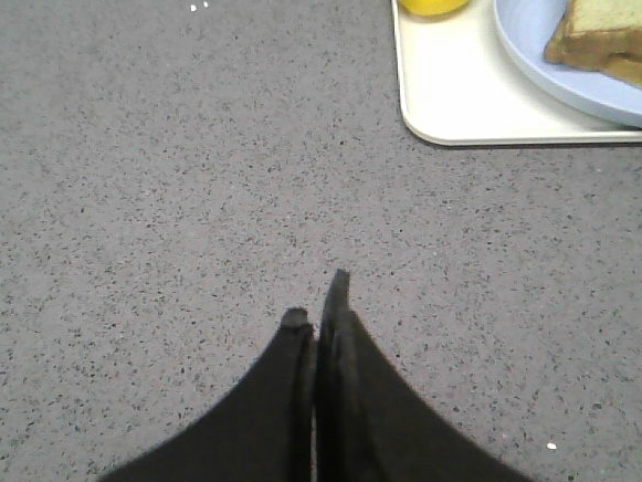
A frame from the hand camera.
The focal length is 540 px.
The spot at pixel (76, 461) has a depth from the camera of 28.1 centimeters.
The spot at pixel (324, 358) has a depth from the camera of 11.3 centimeters.
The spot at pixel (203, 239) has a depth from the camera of 35.3 centimeters.
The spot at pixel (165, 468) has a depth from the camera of 6.2 centimeters.
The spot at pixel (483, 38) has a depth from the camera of 45.2 centimeters.
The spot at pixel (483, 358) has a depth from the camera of 29.9 centimeters.
